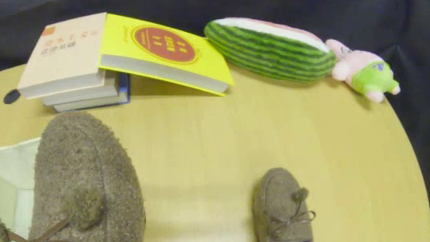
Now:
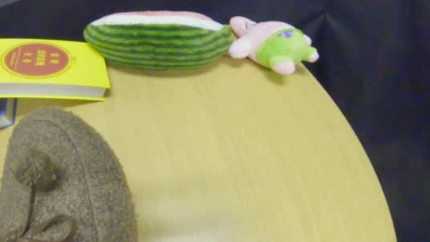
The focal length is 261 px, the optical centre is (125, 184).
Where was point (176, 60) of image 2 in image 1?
[293, 73]
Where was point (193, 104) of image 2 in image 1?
[302, 115]
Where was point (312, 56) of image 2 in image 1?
[395, 90]
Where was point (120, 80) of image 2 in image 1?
[238, 80]
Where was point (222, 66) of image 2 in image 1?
[322, 84]
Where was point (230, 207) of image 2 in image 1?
[331, 211]
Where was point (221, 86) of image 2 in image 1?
[322, 102]
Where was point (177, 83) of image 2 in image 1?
[288, 92]
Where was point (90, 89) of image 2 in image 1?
[215, 83]
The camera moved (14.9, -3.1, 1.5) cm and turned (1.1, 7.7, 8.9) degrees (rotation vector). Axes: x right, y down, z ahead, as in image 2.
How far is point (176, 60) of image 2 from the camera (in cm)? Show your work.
Match in image 1: (293, 73)
Lens distortion: too large to triangulate
Depth: about 44.6 cm
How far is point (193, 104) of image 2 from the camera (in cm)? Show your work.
Match in image 1: (302, 115)
Lens distortion: too large to triangulate
Depth: about 47.3 cm
